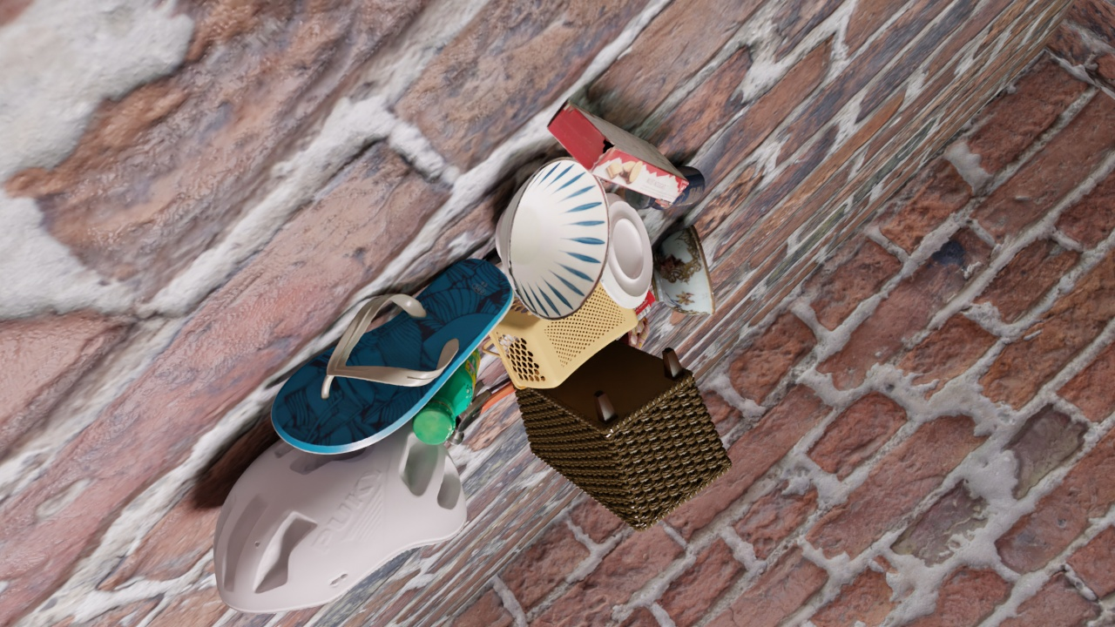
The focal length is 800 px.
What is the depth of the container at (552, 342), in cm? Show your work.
Opposite edges: (505, 370), (607, 293)
Actual size: about 17.8 cm
Size in pixels = sqrt((607 - 505)^2 + (370 - 293)^2) = 128 px
Distance from the camera = focal length * actual size / size in pixels = 800 * 17.8 / 128 = 111.2 cm
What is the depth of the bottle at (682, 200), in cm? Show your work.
Opposite edges: (633, 207), (703, 175)
Actual size: about 10.8 cm
Size in pixels = sqrt((703 - 633)^2 + (207 - 175)^2) = 77 px
Distance from the camera = focal length * actual size / size in pixels = 800 * 10.8 / 77 = 112.2 cm
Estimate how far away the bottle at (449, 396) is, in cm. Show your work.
Opposite edges: (480, 356), (413, 431)
Actual size: about 11.8 cm
Size in pixels = sqrt((480 - 413)^2 + (431 - 356)^2) = 101 px
Distance from the camera = focal length * actual size / size in pixels = 800 * 11.8 / 101 = 93.5 cm
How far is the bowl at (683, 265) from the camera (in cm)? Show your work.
Opposite edges: (677, 229), (693, 315)
Actual size: about 15.1 cm
Size in pixels = sqrt((693 - 677)^2 + (315 - 229)^2) = 87 px
Distance from the camera = focal length * actual size / size in pixels = 800 * 15.1 / 87 = 138.9 cm
